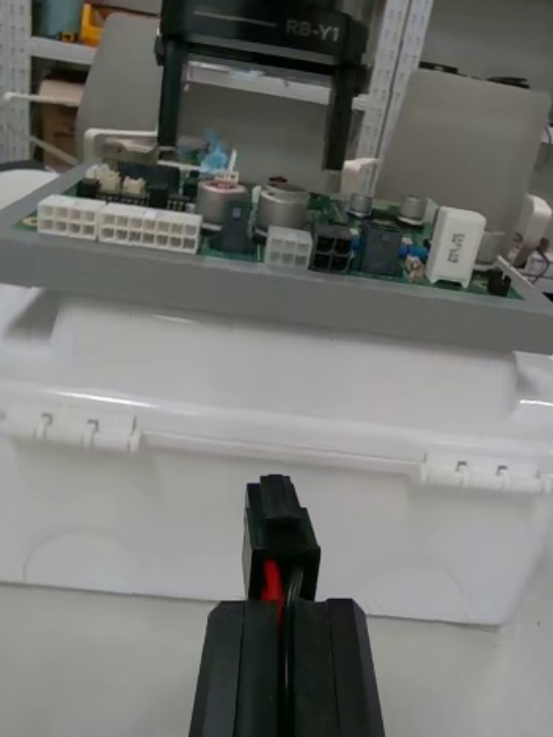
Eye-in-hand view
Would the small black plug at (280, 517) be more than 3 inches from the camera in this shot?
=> Yes.
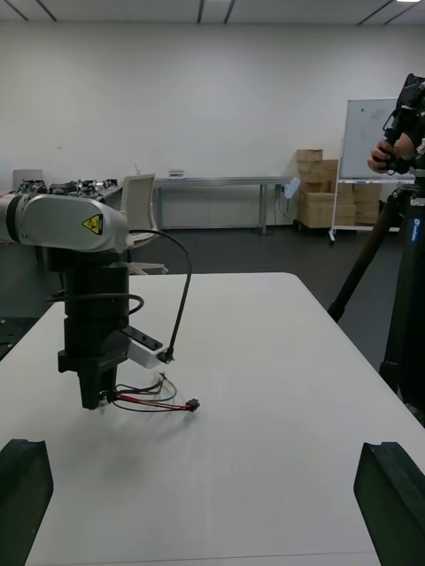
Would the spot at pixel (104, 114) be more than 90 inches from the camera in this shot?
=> Yes.
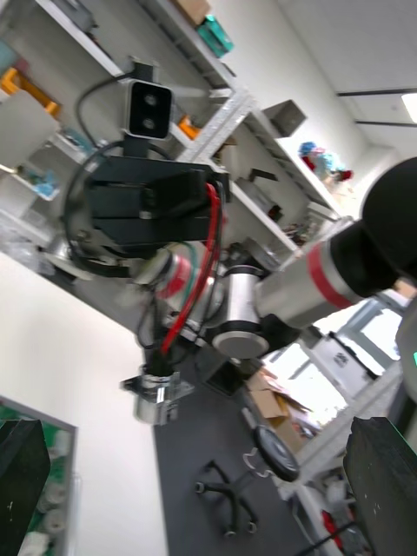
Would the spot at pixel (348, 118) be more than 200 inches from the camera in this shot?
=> No.
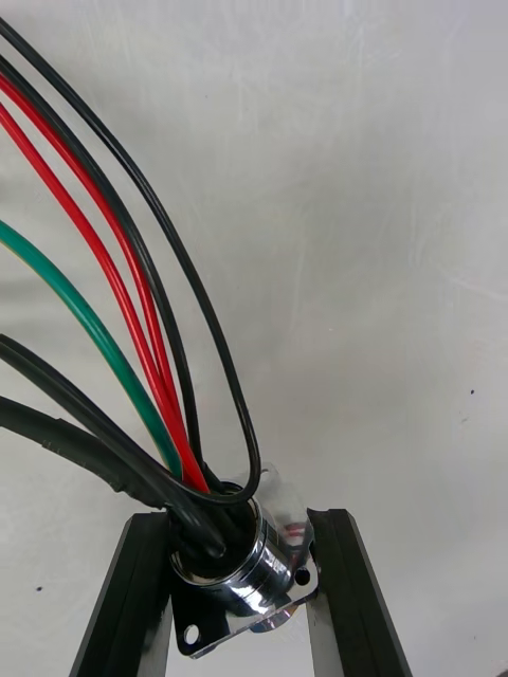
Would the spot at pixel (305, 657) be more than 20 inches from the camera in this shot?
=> No.
